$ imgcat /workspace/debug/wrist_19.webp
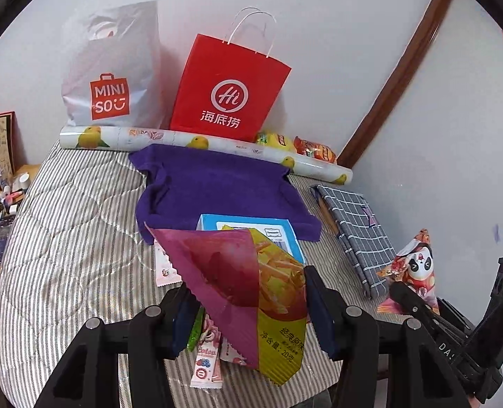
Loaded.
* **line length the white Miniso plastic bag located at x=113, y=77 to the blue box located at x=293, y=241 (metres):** 0.46
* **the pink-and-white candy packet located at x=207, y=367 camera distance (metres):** 0.18
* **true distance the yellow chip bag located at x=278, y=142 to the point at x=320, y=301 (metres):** 0.60
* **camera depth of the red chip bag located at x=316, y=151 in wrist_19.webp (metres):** 0.72
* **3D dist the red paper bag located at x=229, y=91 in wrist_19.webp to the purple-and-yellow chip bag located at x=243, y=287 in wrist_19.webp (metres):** 0.46
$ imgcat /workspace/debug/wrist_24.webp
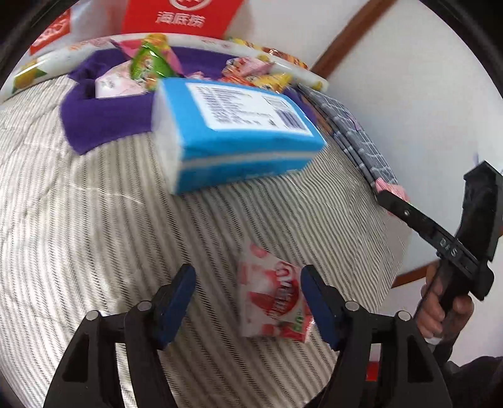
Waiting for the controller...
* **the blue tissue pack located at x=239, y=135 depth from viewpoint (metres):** 0.12
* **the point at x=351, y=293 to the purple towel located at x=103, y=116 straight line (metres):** 0.30
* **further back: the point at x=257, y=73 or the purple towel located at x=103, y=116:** point at x=257, y=73
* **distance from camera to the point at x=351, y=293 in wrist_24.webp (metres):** 0.18
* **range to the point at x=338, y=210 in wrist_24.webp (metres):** 0.24
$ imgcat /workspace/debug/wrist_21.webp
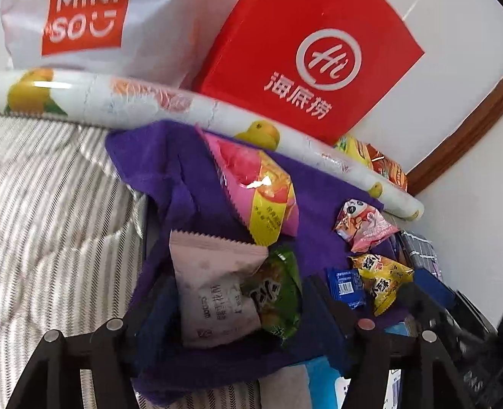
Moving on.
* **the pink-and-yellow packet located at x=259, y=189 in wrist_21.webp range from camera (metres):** 0.17
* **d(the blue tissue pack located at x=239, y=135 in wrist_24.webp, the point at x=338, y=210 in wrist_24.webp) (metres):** 0.18
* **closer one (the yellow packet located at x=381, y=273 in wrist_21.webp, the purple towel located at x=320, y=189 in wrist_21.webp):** yellow packet
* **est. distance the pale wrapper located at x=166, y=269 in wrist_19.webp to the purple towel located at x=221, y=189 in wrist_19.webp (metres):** 0.22
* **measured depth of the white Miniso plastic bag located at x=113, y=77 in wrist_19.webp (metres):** 0.30
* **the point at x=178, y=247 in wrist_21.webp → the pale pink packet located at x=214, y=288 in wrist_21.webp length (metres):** 0.03
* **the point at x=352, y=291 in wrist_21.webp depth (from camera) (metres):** 0.23
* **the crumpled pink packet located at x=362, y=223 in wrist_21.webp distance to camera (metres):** 0.28
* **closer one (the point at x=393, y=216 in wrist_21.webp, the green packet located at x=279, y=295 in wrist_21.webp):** green packet located at x=279, y=295 in wrist_21.webp
